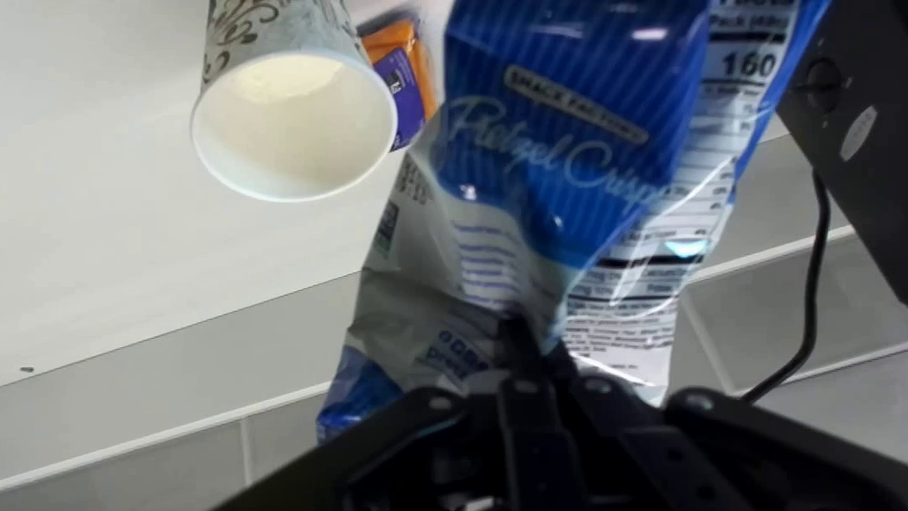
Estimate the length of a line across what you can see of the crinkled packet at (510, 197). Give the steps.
Actual size ≈ 7.2 cm
Endpoints: (404, 161), (698, 262)
Apparent size = √((698 - 404)² + (262 - 161)²) = 311 px
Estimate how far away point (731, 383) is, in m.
0.52
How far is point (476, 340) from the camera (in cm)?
15.0
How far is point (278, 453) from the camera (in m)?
0.55
